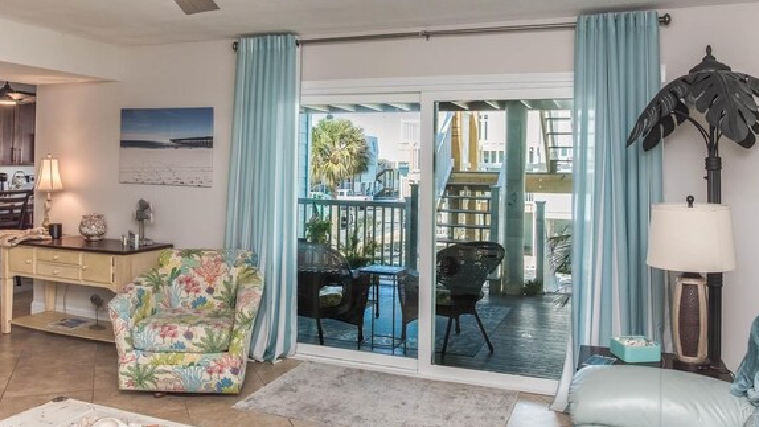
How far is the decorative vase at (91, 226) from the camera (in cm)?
494.9
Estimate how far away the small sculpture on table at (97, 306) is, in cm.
511.7
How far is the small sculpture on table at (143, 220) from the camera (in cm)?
495.3
